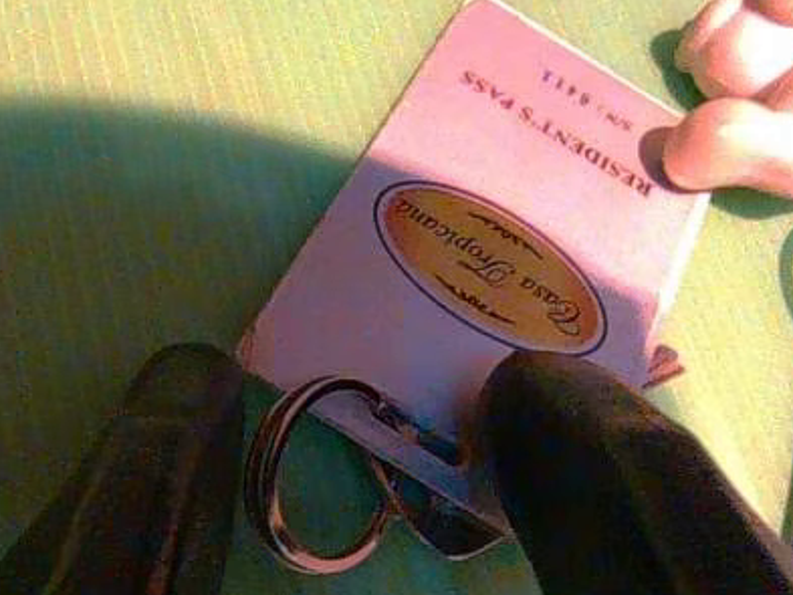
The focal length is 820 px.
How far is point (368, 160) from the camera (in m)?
0.13
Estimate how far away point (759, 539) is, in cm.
6.4
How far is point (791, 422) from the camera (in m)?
0.13
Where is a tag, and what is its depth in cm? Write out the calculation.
Position in the image: (505, 218)
Edge pixels: (355, 172), (648, 363)
Size in the image = √((648 - 355)² + (363 - 172)²) = 350 px
True size ≈ 5.2 cm
Distance = focal length × true size / size in the image = 820 × 5.2 / 350 = 12.2 cm
